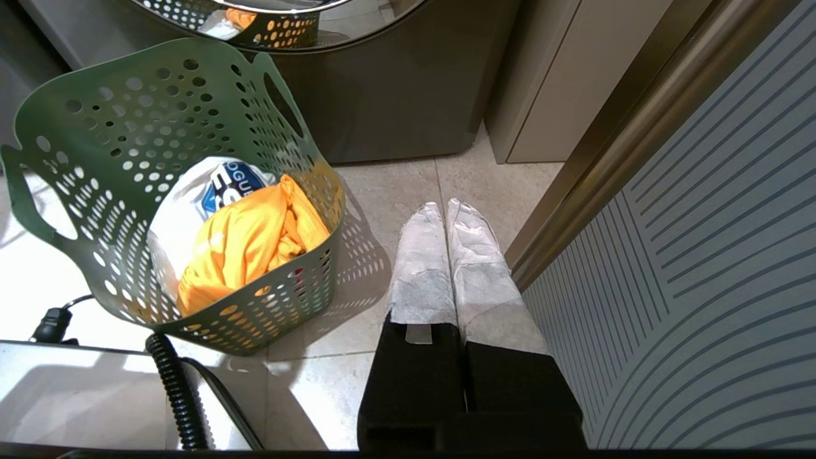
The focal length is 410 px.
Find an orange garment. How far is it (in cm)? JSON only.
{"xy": [242, 242], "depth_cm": 60.7}
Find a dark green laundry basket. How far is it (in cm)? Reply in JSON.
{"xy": [127, 127], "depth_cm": 60.7}
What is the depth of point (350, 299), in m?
0.74
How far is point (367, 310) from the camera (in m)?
0.74
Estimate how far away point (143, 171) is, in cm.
67.1
